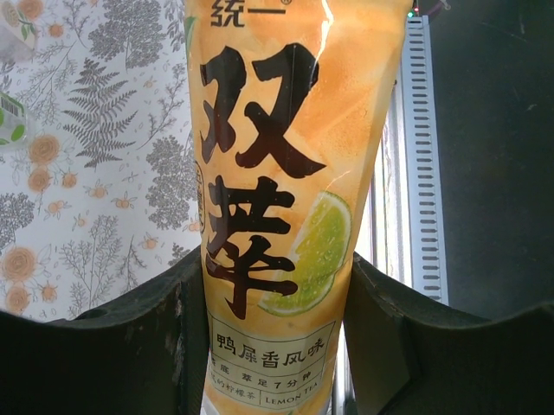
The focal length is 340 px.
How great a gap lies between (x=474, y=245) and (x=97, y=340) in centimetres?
43.8

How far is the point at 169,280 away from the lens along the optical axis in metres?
0.102

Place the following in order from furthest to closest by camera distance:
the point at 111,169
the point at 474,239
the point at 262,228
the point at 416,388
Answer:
1. the point at 111,169
2. the point at 474,239
3. the point at 262,228
4. the point at 416,388

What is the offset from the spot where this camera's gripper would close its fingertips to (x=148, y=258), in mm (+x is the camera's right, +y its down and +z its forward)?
(-151, 42, 256)

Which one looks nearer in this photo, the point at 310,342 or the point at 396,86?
the point at 310,342

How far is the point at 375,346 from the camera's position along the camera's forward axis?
0.086m

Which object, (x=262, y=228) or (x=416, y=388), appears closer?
(x=416, y=388)

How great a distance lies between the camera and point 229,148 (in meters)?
0.083

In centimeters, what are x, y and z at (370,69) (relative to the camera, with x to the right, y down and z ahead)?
(2.2, -3.1, 7.6)

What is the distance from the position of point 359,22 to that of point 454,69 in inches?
17.99

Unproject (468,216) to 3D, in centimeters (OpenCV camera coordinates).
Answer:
(23.5, 1.0, 40.6)

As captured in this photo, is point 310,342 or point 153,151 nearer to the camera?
point 310,342

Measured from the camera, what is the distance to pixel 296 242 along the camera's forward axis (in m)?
0.091

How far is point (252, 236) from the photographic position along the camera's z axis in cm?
9.1

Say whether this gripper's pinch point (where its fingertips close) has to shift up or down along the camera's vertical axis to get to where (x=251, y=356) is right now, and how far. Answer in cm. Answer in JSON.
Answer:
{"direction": "down", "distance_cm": 3.0}

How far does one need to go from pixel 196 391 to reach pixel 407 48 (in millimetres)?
482

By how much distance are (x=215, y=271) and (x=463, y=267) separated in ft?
1.251

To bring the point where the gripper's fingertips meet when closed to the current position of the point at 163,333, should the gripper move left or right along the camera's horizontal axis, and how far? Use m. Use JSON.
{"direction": "left", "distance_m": 0.028}

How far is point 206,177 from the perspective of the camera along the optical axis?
0.094 m

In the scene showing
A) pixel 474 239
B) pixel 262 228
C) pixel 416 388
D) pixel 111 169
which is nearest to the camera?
pixel 416 388

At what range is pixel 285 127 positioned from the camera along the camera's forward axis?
77 mm

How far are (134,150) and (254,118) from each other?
39.8 centimetres

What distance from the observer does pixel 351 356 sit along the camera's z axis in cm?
11.6

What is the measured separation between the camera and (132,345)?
65mm

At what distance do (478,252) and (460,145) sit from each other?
0.134m

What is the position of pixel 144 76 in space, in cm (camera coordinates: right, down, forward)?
(-17.4, -17.7, 45.2)

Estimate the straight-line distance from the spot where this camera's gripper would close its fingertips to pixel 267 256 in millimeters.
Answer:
57
